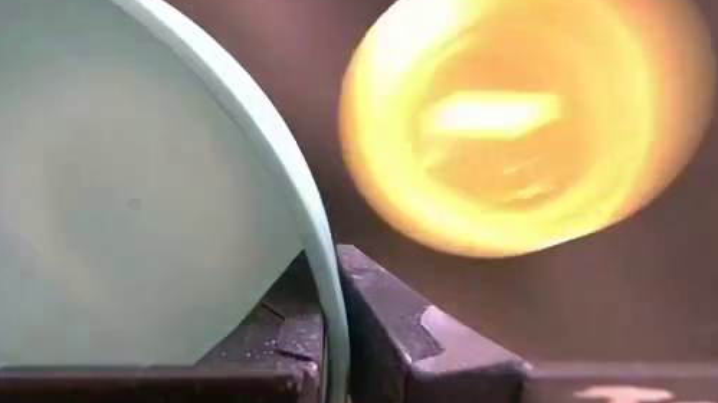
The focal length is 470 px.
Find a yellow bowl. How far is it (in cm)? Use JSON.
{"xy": [528, 79], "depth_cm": 21.7}
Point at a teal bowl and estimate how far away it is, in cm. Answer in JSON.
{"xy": [81, 213], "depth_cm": 13.0}
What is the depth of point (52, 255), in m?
0.134
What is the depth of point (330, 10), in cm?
24.7
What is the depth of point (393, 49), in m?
0.211
